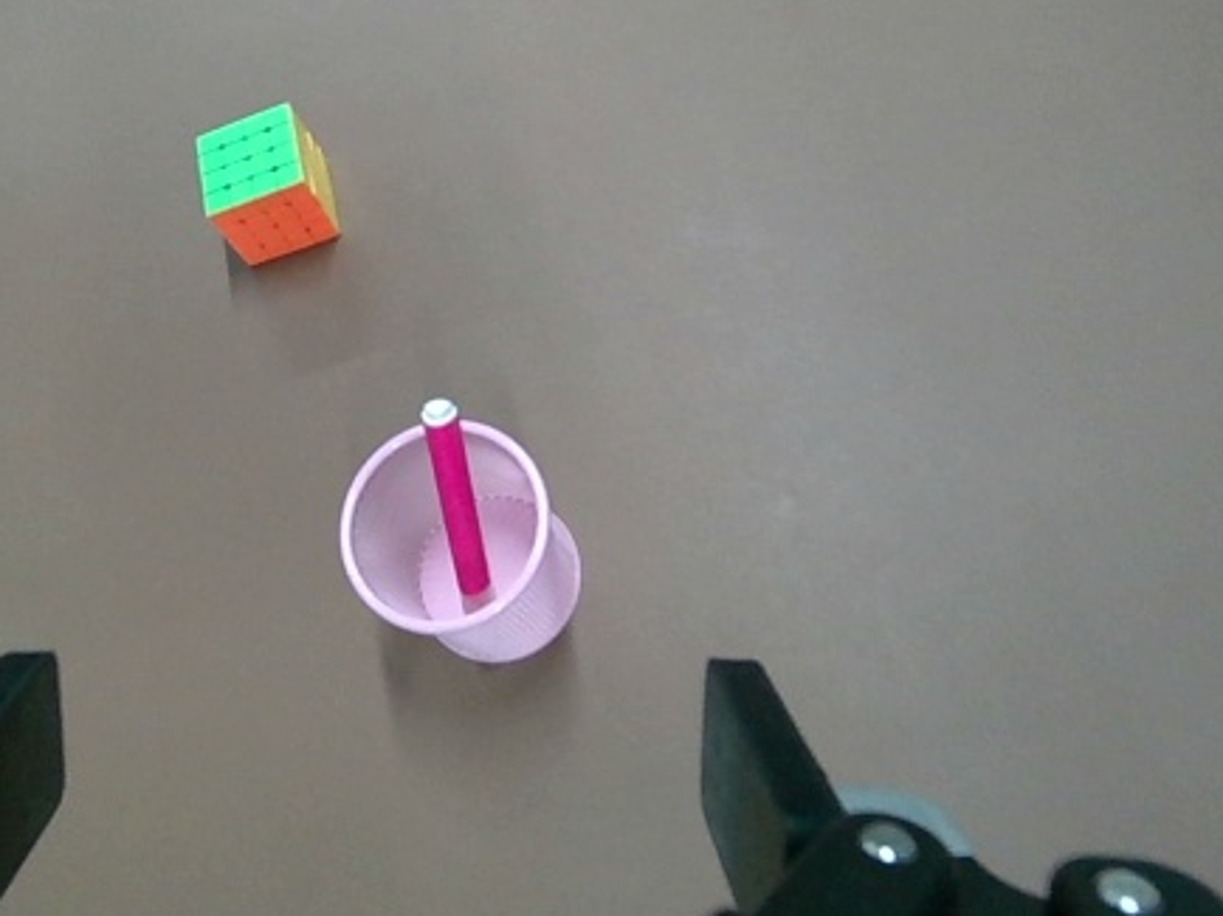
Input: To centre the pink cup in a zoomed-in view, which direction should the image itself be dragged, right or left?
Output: Right.
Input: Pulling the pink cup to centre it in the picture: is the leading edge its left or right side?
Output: Right.
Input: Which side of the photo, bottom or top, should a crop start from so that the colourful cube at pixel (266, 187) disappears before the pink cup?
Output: Top.
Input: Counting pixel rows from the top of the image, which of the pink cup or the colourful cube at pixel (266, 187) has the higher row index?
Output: The pink cup.
